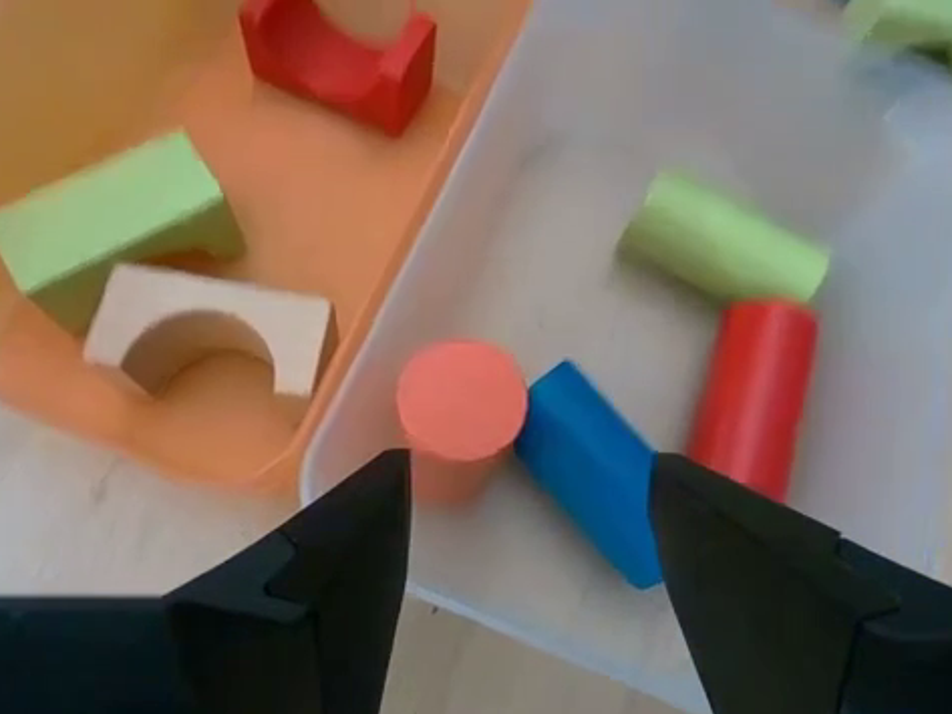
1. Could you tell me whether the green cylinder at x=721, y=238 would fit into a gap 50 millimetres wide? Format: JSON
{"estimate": true}
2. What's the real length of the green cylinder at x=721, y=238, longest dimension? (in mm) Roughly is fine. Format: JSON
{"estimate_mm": 60}
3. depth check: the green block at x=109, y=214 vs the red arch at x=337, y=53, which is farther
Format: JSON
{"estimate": "red arch"}
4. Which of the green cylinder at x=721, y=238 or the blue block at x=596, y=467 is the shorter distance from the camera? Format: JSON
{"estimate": "blue block"}
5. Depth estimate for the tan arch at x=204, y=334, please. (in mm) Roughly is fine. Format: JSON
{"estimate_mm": 188}
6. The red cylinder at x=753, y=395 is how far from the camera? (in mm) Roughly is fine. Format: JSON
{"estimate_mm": 187}
